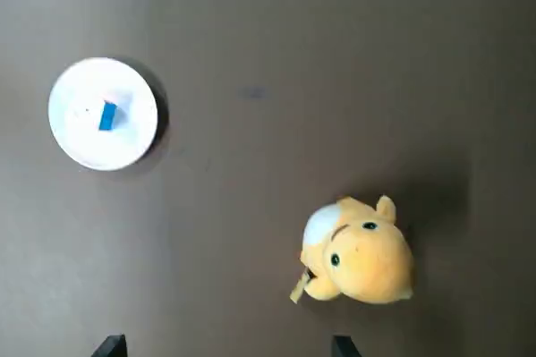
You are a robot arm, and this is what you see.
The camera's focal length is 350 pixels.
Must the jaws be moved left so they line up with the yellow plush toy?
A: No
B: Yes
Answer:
A
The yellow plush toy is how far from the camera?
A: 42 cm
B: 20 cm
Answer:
A
